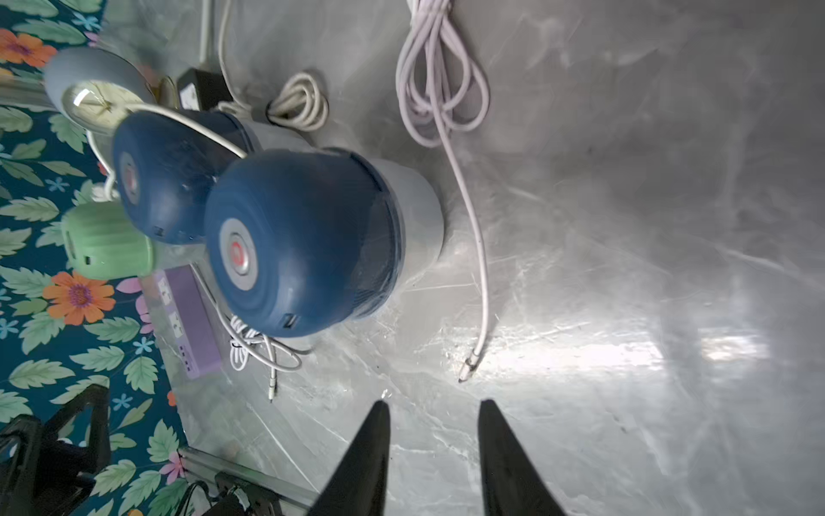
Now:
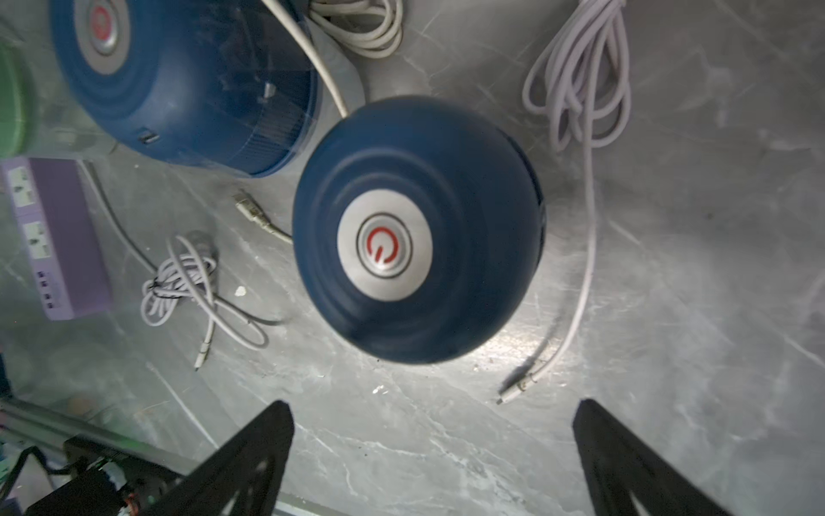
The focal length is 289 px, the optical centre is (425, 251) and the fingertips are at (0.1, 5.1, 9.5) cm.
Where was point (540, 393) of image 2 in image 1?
[505, 370]
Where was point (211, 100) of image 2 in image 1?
[181, 199]
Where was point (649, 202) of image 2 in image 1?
[532, 158]
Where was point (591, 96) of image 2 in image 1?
[433, 94]
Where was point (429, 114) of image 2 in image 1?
[255, 165]
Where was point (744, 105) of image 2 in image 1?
[579, 40]
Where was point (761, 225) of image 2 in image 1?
[643, 141]
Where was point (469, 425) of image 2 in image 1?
[459, 414]
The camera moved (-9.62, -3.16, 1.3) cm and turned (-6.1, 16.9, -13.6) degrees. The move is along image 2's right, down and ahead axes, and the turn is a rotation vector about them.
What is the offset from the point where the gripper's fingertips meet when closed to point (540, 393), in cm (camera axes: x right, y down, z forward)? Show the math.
Same point in image 1: (505, 370)
Lens distortion: small
With the camera's turn undone = (505, 370) rotated by (6.1, -16.9, 13.6) degrees = (393, 338)
Parallax in x = 393 - 540 = -147 px
Pixels from centre = 393 - 425 = -32 px
Depth = (focal length * move right - pixels from centre * move ahead) / parallax = (289 * (-9.62) - (-32) * 1.3) / (-147) = (-2780.18 - (-41.6)) / (-147) = -2738.58 / (-147) = 18.6 cm
Right of the camera ~ 7.4 cm
Down from the camera ~ 8.5 cm
From the fingertips = (right, down, depth) - fingertips = (7.4, 8.5, 18.6) - (0.1, 5.1, 9.5) = (7.3, 3.4, 9.1) cm
Between the fingers? no
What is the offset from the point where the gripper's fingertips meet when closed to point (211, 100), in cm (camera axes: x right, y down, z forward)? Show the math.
Same point in image 1: (181, 199)
Lens distortion: small
With the camera's turn undone = (181, 199) rotated by (6.1, -16.9, 13.6) degrees = (-3, 43)
Parallax in x = -3 - 211 = -214 px
Pixels from centre = -3 - 425 = -428 px
Depth = (focal length * move right - pixels from centre * move ahead) / parallax = (289 * (-9.62) - (-428) * 1.3) / (-214) = (-2780.18 - (-556.4)) / (-214) = -2223.78 / (-214) = 10.4 cm
Right of the camera ~ -7.8 cm
Down from the camera ~ -5.1 cm
From the fingertips = (right, down, depth) - fingertips = (-7.8, -5.1, 10.4) - (0.1, 5.1, 9.5) = (-7.9, -10.2, 0.9) cm
Between the fingers? no
